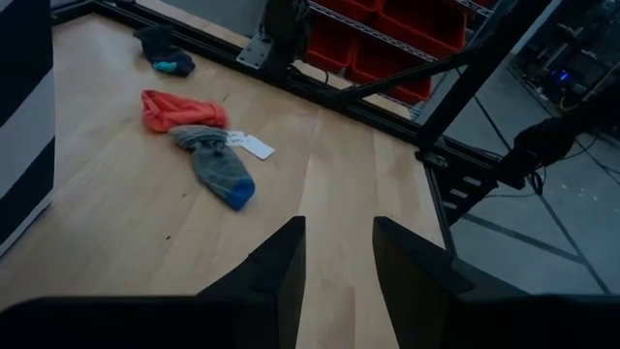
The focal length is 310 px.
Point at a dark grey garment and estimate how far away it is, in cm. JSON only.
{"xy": [223, 174], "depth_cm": 40.8}
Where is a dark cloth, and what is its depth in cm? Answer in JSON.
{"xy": [170, 61], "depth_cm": 53.7}
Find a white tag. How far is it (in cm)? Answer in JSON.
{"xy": [253, 144], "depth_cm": 49.3}
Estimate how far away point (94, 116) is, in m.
0.411
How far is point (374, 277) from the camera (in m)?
0.401
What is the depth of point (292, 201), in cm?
44.2
